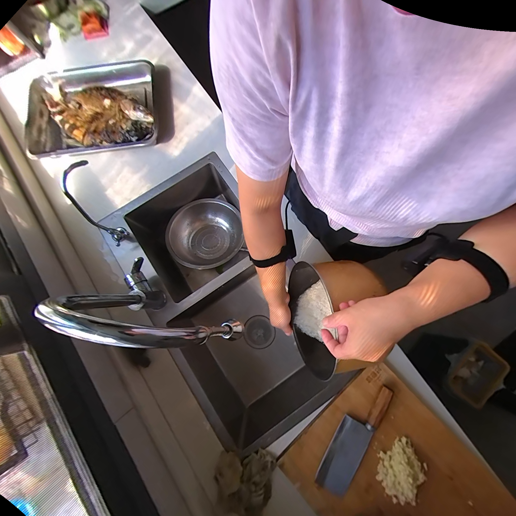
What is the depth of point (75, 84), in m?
0.648
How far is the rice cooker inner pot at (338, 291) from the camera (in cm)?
46.5
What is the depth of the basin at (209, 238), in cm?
76.9
